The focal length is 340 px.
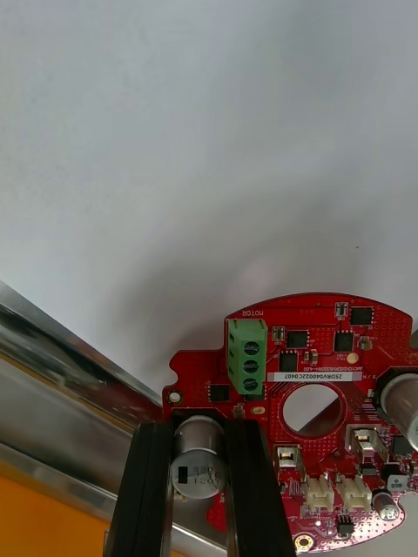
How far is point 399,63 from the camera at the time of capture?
10.5 cm

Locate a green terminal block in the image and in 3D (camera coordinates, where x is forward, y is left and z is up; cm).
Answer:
(247, 356), at (10.0, -1.4, -2.5)

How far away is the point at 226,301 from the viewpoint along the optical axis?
0.125 m

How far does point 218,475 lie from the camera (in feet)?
0.323

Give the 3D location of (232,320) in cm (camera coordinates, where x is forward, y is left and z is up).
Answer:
(10.9, -1.0, -1.6)

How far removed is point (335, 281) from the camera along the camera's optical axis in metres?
0.129

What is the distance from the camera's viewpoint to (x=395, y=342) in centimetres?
11.0

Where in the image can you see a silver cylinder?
(200, 466)

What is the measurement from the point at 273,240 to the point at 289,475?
3.23 inches

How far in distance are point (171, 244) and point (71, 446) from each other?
0.096m

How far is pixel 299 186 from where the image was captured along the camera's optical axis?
0.114m

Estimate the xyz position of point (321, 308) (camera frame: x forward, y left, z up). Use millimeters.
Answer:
(108, -38, -12)

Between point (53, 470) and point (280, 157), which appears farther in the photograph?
point (53, 470)

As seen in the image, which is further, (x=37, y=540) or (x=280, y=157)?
(x=37, y=540)

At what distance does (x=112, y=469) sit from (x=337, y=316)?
0.116m

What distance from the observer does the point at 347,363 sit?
0.111m

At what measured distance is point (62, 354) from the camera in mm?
121

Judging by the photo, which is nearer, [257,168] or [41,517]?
[257,168]

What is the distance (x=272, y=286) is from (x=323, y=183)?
0.040 meters
